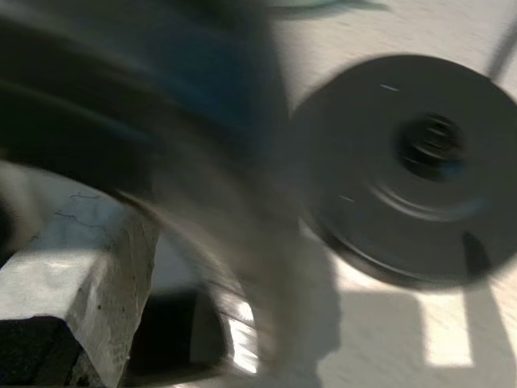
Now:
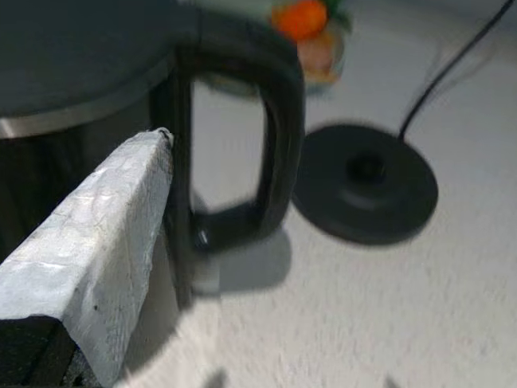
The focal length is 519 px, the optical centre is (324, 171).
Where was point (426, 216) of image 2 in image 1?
out of view
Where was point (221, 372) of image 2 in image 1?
out of view
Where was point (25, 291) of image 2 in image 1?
on the gripper
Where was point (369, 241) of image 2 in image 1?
[428, 281]
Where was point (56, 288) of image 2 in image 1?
on the gripper
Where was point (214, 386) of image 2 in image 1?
out of view
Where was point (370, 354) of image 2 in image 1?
out of view
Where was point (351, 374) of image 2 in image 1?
out of view
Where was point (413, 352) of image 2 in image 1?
out of view
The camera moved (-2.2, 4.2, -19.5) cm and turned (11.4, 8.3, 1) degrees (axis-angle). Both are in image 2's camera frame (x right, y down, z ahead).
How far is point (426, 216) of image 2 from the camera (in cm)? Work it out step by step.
Match in image 1: out of view, so can't triangulate
Depth ≈ 45.5 cm
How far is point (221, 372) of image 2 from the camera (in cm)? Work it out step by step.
Match in image 1: out of view, so can't triangulate
Depth ≈ 33.6 cm
